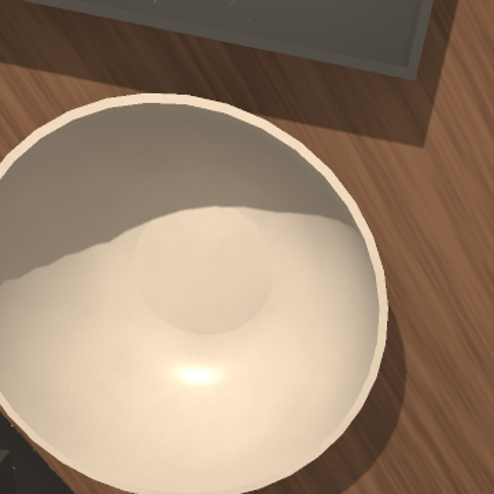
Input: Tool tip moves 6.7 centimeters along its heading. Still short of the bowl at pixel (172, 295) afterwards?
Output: Yep.
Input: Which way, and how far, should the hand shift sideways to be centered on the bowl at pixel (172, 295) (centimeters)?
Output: Left by 6 centimeters.
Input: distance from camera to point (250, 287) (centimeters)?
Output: 28 centimeters.
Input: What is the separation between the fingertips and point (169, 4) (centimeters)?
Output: 20 centimeters.
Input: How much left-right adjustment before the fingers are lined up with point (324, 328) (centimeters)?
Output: Right by 1 centimeter.
